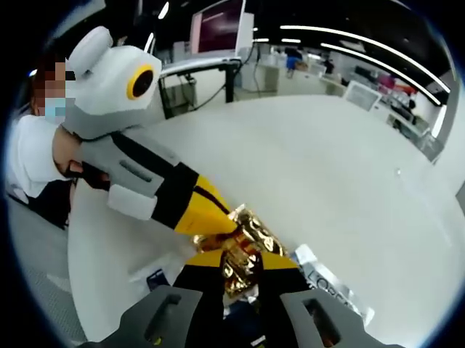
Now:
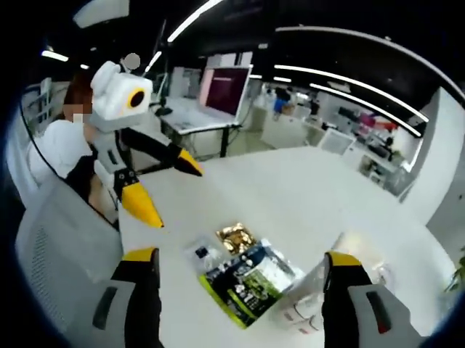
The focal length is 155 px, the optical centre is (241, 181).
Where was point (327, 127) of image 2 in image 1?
[347, 82]
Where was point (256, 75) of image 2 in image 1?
[263, 39]
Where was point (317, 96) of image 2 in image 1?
[330, 56]
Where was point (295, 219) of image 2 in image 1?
[352, 189]
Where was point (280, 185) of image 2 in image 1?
[315, 133]
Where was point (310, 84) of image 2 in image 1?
[321, 43]
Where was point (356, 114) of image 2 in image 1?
[373, 75]
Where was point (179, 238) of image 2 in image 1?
[123, 244]
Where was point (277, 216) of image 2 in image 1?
[321, 185]
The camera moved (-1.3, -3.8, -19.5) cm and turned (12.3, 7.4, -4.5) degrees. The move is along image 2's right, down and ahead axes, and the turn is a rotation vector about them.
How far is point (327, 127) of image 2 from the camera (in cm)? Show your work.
Match in image 1: (347, 82)
Lens distortion: too large to triangulate
Estimated depth ≈ 216.8 cm
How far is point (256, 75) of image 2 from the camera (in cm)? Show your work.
Match in image 1: (263, 39)
Lens distortion: too large to triangulate
Estimated depth ≈ 378.6 cm
